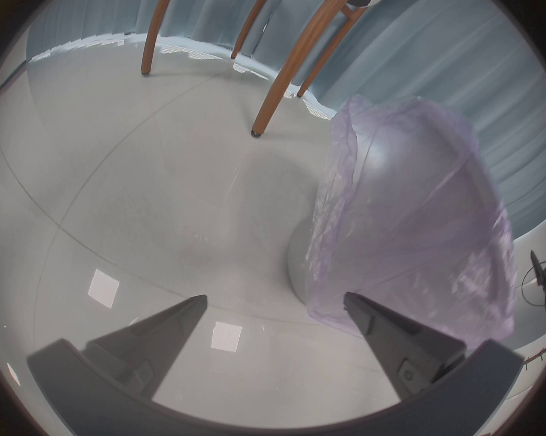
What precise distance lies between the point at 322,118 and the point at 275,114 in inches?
10.67

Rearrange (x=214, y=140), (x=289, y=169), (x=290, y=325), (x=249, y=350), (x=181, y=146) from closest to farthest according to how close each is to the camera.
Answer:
(x=249, y=350)
(x=290, y=325)
(x=181, y=146)
(x=214, y=140)
(x=289, y=169)

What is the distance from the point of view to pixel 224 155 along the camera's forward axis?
26.7 centimetres

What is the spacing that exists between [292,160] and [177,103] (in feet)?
0.971

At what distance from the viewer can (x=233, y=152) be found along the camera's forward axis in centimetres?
27.9

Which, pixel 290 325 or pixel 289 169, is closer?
pixel 290 325

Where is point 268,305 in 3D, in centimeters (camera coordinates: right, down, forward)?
(-0.6, 12.6, 20.6)

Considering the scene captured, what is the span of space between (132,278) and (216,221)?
136 millimetres

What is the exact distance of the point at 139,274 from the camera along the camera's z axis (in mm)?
146

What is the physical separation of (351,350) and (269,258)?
0.868 feet

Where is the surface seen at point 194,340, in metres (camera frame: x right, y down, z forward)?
(-0.095, 0.150, 0.145)

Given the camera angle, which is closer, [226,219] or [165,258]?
[165,258]

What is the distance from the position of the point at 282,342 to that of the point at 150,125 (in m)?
0.436

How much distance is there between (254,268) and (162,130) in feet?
0.965

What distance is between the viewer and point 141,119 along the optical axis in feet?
0.693

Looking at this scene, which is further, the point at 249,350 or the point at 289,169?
the point at 289,169

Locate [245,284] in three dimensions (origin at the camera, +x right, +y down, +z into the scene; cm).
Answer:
(-3.8, 9.2, 20.4)

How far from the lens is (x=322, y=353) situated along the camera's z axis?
0.678ft

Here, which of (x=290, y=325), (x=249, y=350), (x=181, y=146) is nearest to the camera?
(x=249, y=350)

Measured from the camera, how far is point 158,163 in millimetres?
204

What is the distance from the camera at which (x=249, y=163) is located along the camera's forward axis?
285 millimetres

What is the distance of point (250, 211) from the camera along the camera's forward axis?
25.0cm

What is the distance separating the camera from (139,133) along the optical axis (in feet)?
0.663
